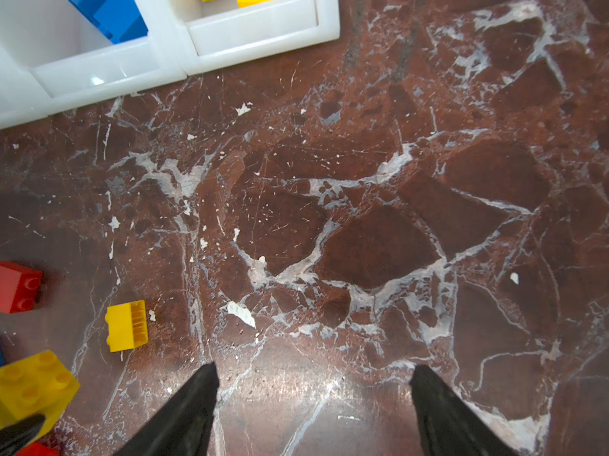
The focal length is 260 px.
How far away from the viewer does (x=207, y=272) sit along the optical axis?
210 mm

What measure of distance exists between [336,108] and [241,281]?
0.498ft

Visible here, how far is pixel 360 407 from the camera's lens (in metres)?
0.18

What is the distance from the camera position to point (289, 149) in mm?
212

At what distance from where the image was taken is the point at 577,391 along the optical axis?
6.55 inches

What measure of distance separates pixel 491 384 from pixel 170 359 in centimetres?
23.7

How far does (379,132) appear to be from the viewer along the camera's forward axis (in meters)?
0.20

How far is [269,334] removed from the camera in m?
0.20

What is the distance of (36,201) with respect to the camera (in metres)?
0.24

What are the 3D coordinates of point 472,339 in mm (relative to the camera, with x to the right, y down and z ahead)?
(119, 74, 178)

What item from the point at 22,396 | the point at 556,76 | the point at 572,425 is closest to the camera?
the point at 22,396

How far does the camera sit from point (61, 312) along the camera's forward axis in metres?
0.22

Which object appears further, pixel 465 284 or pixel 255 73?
pixel 255 73

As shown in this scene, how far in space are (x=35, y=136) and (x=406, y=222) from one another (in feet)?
1.11

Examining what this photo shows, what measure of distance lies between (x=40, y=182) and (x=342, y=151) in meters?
0.27

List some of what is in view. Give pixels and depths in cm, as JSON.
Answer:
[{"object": "white containers", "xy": [113, 74], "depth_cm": 19.7}]

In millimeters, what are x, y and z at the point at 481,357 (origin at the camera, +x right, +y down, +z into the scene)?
(124, 85, 176)

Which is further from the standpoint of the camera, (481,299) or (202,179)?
(202,179)
